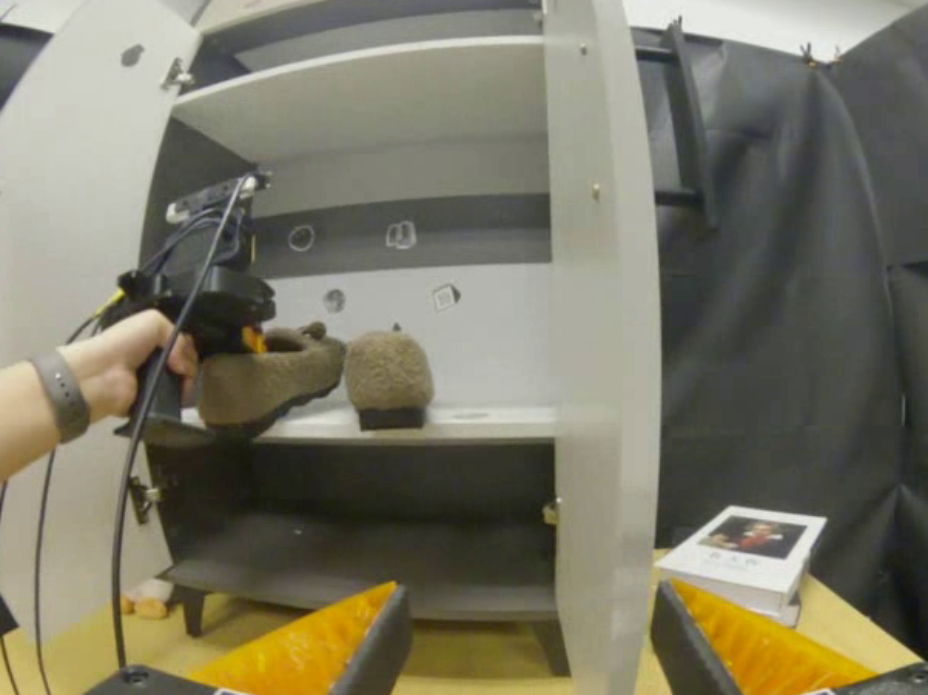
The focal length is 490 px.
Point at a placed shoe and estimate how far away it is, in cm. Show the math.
Location: (389, 378)
Edge pixels: (345, 389), (430, 373)
Size in the image = sqrt((430 - 345)^2 + (389 - 373)^2) = 86 px
Physical size: about 6.8 cm
Distance = focal length * physical size / size in the image = 490 * 6.8 / 86 = 38.7 cm
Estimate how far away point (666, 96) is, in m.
0.841
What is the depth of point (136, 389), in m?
0.236
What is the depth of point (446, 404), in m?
0.707
